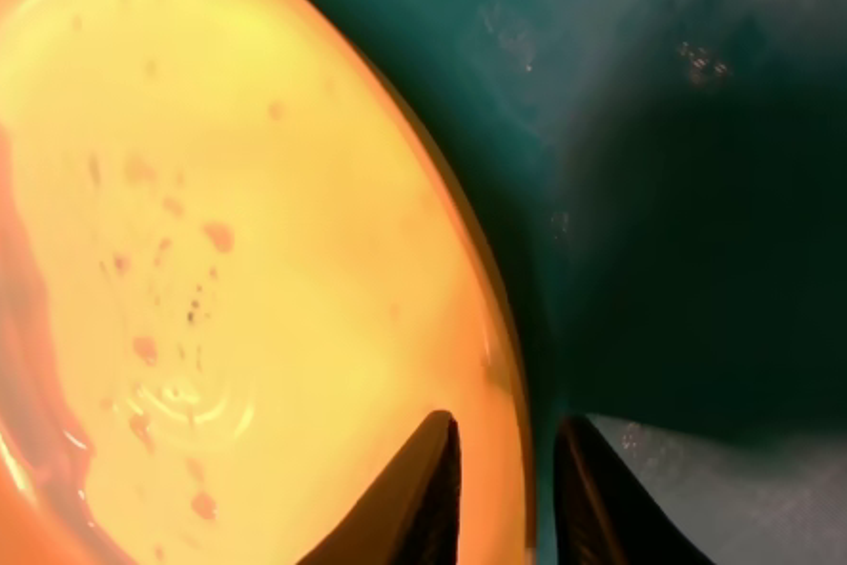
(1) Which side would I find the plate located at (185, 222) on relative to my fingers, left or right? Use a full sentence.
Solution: For alignment with the plate located at (185, 222), the direction of travel is left.
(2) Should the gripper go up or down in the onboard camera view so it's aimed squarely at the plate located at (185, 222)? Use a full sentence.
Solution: To aim directly at the plate located at (185, 222), the end effector must shift, in its own camera frame, up.
